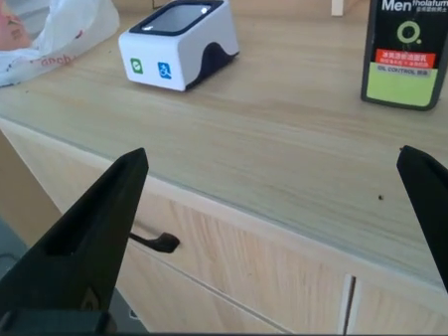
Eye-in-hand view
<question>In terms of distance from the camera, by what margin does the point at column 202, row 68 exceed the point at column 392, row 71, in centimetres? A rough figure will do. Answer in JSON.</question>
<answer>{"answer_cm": 10}</answer>
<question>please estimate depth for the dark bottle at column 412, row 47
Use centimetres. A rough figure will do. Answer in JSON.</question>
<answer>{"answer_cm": 23}</answer>
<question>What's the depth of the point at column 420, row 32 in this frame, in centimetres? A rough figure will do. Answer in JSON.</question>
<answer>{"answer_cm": 22}</answer>
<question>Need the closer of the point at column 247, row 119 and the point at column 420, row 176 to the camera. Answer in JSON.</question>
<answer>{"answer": "point at column 420, row 176"}</answer>
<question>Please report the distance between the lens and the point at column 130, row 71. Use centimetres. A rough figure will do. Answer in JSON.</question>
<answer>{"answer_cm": 37}</answer>
